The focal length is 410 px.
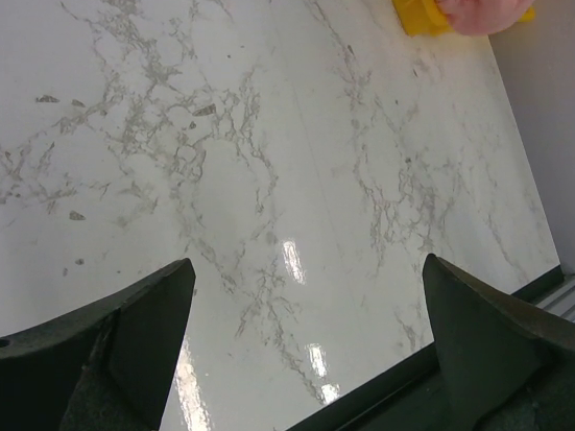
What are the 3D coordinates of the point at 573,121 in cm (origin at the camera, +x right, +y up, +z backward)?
(53.4, 17.6, -72.7)

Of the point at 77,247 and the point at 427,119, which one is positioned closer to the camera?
the point at 77,247

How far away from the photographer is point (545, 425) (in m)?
0.069

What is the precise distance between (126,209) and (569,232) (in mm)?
808

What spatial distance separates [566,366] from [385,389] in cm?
40.8

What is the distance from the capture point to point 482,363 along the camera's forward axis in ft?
0.314

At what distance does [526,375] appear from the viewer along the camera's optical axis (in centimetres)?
7.5

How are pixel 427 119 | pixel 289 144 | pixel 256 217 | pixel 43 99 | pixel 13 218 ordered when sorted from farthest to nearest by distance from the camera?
pixel 427 119 → pixel 289 144 → pixel 256 217 → pixel 43 99 → pixel 13 218

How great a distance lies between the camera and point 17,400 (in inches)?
2.47

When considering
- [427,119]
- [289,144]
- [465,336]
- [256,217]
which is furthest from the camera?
[427,119]

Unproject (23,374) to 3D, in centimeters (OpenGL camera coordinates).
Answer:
(-4.0, -2.4, -6.4)

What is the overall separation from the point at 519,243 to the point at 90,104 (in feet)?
2.108

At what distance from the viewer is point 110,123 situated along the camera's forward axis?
33.5 cm

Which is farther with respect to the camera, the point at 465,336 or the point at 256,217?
the point at 256,217

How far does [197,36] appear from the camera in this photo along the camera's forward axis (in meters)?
0.400

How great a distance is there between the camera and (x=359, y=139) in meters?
0.494

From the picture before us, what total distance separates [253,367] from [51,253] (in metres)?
0.183

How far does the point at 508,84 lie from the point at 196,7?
67.5 cm

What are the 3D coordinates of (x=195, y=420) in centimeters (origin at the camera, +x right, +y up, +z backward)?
(-7.1, -15.9, -32.0)

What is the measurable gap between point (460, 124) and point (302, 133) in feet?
1.062

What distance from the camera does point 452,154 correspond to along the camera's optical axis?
599 millimetres

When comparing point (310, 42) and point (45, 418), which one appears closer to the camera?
point (45, 418)

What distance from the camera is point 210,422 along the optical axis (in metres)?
0.326
